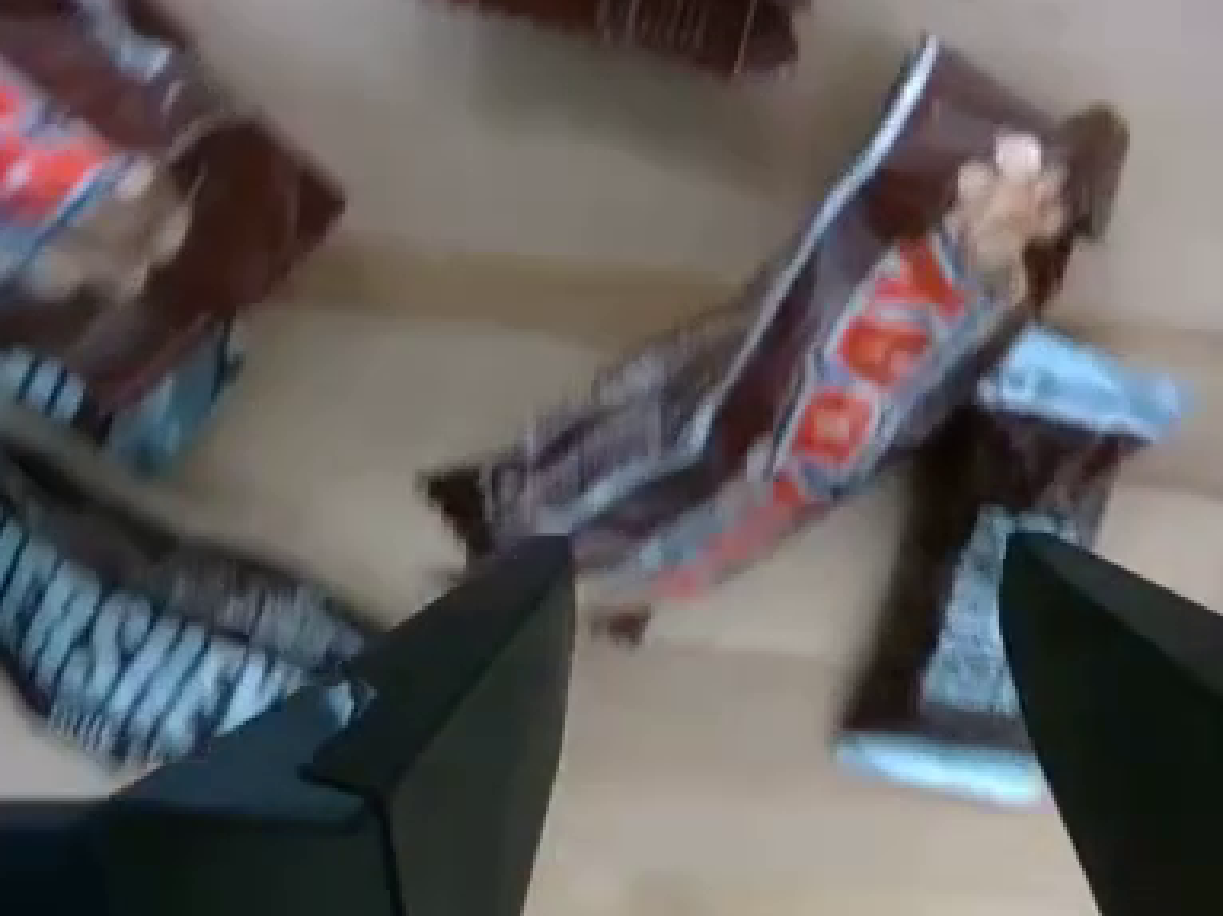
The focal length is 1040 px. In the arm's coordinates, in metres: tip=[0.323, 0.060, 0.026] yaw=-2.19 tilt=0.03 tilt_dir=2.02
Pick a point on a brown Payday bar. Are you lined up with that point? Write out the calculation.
Brown Payday bar: at (755, 416)
Where the gripper would land: (811, 537)
Gap right in the picture ≈ -0.007 m
Gap up in the picture ≈ 0.016 m
Picture right, in the arm's axes = (cos(yaw), sin(yaw)) = (cos(-2.19), sin(-2.19)) = (-0.580, -0.814)
Picture up, in the arm's axes = (-sin(yaw), cos(yaw)) = (0.814, -0.580)
Move = gap right * picture right + gap up * picture up = -0.007 * (-0.580, -0.814) + 0.016 * (0.814, -0.580) = (0.017, -0.004) m
Goal = tip + move = (0.323, 0.060) + (0.017, -0.004) = (0.340, 0.056) m
Distance to move = sqrt(0.017^2 + (-0.004)^2) = 0.017 m
Lined up (within 0.02 m)? 0.017 < 0.02, so yes
